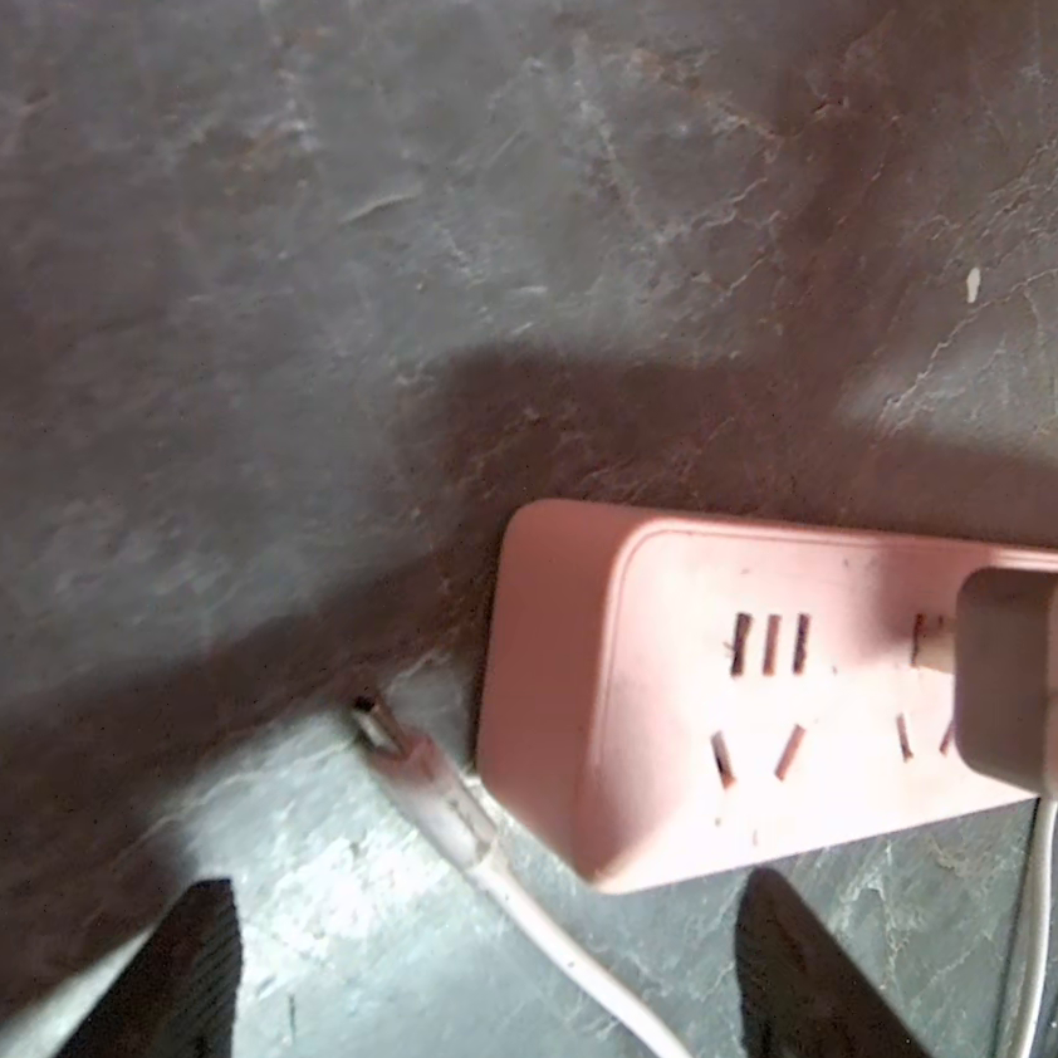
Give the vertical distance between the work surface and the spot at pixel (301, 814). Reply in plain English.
Its height is 0 mm.
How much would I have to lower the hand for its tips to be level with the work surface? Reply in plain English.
The drop is 26 mm.
